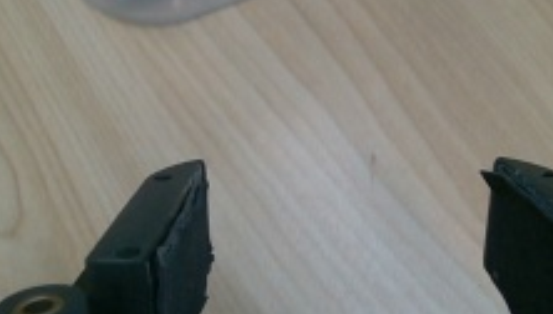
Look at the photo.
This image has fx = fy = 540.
est. distance the spot at pixel (330, 165) to the spot at pixel (195, 16) (cm):
6.8
farther of the spot at pixel (242, 210) and the spot at pixel (382, 71):
spot at pixel (382, 71)
the spot at pixel (113, 272) vs the spot at pixel (195, 16) nearer:
spot at pixel (113, 272)
